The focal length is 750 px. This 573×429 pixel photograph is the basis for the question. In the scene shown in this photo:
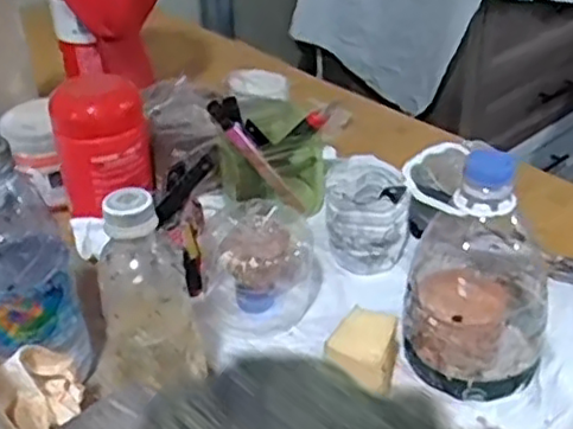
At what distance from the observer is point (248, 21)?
1.609m

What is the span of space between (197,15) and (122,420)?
3.522 feet

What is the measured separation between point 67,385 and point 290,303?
202 mm

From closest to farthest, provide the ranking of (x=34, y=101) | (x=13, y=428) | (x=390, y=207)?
(x=13, y=428) → (x=390, y=207) → (x=34, y=101)

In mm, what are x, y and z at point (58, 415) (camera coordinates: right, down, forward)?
(-139, 123, 456)

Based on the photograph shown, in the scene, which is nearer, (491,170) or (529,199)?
(491,170)

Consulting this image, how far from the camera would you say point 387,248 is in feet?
2.092

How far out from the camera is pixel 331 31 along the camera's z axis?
1.422m

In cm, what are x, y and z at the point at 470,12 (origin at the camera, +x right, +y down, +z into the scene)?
(29.6, -32.6, 121.2)

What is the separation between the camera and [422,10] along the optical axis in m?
1.271

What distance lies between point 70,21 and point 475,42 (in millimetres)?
745

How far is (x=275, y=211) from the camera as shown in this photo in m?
0.613

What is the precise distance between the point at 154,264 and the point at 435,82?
3.251ft

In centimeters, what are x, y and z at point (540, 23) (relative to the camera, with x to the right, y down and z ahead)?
(46.3, -34.9, 137.5)

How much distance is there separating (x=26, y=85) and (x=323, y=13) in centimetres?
78.1

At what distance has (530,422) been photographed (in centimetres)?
51.7

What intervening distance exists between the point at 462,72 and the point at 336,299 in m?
0.825

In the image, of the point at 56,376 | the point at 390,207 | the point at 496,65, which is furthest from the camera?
the point at 496,65

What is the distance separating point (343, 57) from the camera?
1.435m

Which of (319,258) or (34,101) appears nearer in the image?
(319,258)

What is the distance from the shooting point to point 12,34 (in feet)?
2.396

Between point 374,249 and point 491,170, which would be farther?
point 374,249

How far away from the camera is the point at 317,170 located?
71.6 centimetres
